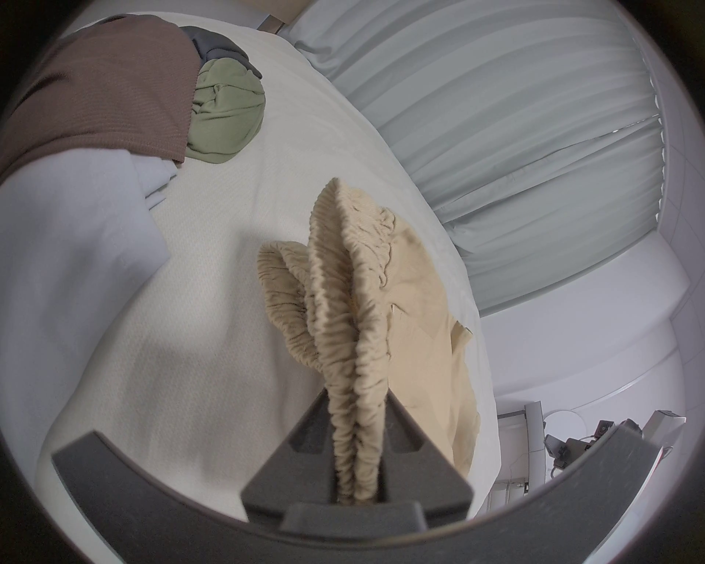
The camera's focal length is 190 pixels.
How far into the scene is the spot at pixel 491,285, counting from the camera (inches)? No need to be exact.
61
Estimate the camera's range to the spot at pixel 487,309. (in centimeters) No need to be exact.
178
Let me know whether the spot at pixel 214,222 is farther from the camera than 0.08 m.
Yes.
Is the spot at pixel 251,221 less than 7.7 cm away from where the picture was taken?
No.
